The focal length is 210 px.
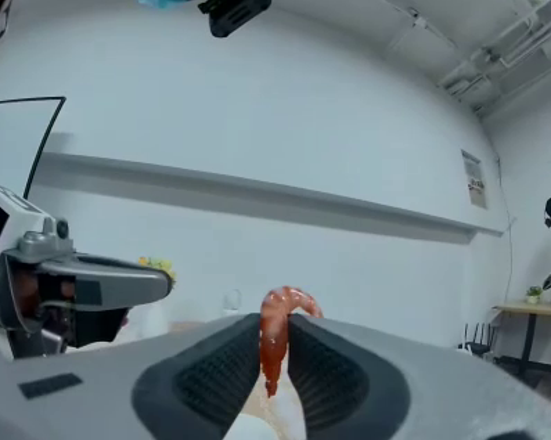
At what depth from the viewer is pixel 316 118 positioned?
1.16 metres

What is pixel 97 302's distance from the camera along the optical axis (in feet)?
0.41

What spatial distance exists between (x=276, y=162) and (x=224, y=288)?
70.0 cm

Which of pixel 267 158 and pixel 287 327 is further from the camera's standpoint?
pixel 267 158

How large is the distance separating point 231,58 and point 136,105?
2.128ft

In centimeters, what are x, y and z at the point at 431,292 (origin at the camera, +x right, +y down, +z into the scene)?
(119.9, 56.5, 135.1)

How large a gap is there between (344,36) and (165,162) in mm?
1826

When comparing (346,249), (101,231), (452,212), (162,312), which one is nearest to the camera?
(162,312)

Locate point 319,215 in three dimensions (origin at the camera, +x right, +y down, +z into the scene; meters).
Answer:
(0.258, -0.028, 1.219)

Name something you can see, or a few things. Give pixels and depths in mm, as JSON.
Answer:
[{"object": "orange shrimp", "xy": [276, 335], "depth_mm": 104}]

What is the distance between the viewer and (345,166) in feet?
3.77

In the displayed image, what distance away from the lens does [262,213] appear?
3.731 ft

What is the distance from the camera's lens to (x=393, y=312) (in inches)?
48.93

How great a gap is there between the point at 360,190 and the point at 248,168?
64.7cm

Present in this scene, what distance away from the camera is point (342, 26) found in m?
1.42

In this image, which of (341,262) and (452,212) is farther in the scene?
(452,212)

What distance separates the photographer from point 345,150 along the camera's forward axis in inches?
46.11

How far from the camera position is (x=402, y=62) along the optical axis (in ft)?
5.19
